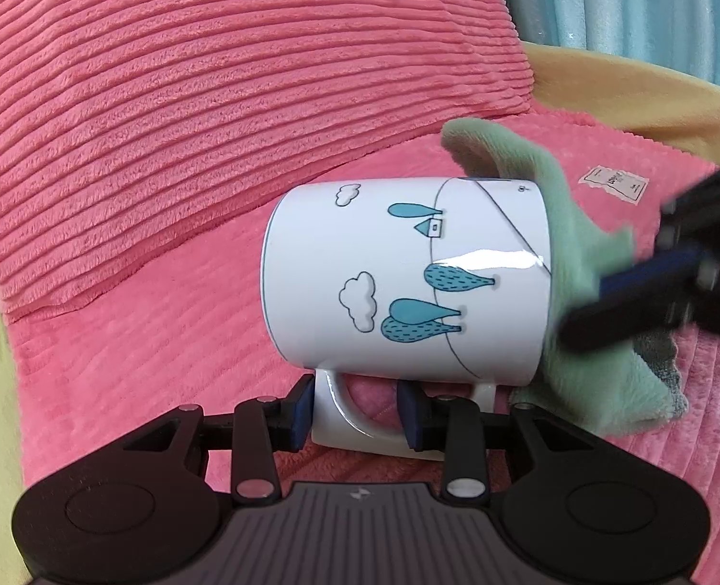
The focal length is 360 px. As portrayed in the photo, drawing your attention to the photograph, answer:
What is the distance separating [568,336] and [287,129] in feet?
1.095

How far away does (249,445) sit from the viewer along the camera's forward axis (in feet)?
0.243

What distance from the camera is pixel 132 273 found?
0.296 meters

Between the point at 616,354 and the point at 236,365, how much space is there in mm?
182

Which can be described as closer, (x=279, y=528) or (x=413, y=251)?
(x=279, y=528)

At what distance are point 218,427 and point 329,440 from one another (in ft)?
0.166

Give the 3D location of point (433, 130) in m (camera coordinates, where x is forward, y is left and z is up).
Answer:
(0.458, -0.102, 0.228)

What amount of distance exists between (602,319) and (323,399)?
0.315 feet

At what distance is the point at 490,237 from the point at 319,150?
0.313 meters

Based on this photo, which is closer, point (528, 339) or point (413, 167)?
point (528, 339)

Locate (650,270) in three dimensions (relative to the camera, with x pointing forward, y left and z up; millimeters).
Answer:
(75, -81, 7)

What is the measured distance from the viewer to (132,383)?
0.624 feet

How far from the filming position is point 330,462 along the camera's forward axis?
0.140 meters

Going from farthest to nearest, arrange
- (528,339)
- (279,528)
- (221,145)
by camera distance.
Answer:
(221,145)
(528,339)
(279,528)

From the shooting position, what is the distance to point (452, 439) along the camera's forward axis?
77 millimetres

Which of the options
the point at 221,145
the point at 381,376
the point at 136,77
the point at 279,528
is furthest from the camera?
the point at 221,145

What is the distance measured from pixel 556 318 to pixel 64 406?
0.964 ft

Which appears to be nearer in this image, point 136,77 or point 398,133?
point 136,77

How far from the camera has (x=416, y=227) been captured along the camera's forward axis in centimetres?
10.7

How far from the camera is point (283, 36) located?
290 millimetres

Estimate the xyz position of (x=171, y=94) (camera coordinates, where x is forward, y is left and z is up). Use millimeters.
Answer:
(252, 169, 179)

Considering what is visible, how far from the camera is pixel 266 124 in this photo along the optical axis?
0.319m

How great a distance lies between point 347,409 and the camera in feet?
0.403
